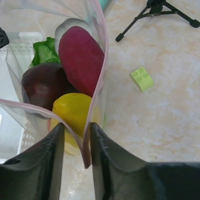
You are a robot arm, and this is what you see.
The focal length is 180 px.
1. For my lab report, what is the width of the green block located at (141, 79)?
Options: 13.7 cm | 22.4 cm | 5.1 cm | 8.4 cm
5.1 cm
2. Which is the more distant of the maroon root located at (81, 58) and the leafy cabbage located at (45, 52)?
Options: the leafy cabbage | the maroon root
the leafy cabbage
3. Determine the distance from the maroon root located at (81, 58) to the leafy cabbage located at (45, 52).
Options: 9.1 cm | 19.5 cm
9.1 cm
